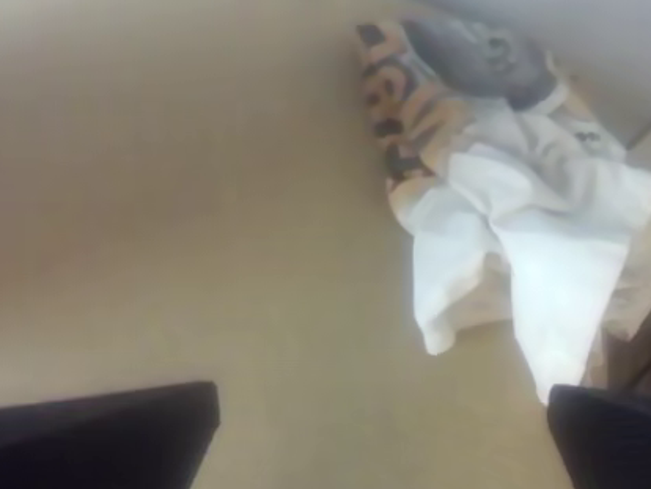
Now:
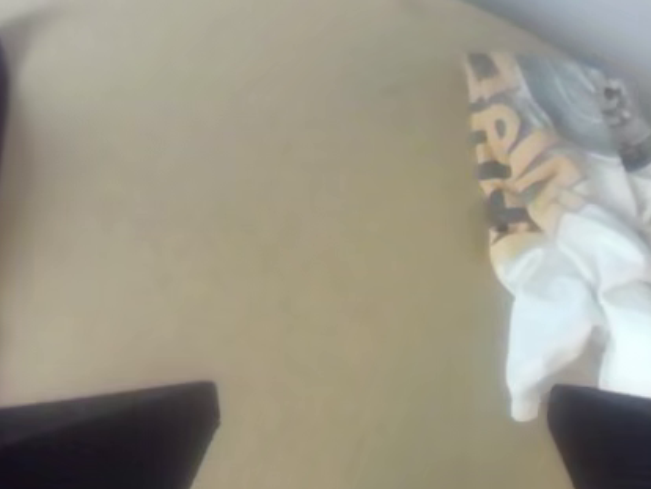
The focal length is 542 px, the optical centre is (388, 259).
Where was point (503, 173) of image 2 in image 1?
[398, 129]
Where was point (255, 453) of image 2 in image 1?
hidden
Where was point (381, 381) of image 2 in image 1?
[297, 329]
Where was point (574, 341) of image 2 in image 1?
[471, 268]
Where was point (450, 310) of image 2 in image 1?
[357, 258]
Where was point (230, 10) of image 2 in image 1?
[136, 16]
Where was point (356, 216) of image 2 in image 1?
[261, 183]
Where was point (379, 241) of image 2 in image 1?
[285, 203]
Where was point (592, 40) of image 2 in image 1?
[494, 3]
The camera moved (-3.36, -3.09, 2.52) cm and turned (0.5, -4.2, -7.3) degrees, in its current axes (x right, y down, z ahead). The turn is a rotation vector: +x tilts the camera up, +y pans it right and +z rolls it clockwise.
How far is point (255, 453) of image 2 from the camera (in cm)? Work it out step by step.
Match in image 1: hidden, so can't triangulate
Estimated depth ≈ 27.7 cm
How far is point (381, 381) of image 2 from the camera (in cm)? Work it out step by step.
Match in image 1: (297, 329)
Lens distortion: small
Without the rotation = (297, 329) rotated by (-0.5, 4.2, 7.3) degrees = (329, 324)
Parallax in y = 324 − 381 = -57 px
Pixels from centre = 324 − 259 = 65 px
Depth = (focal length × move down − pixels from centre × move ahead) ÷ parallax = (542 × (-3.09) − 65 × 2.52) ÷ (-57) = (-1674.78 − 163.8) ÷ (-57) = -1838.58 ÷ (-57) = 32.3 cm
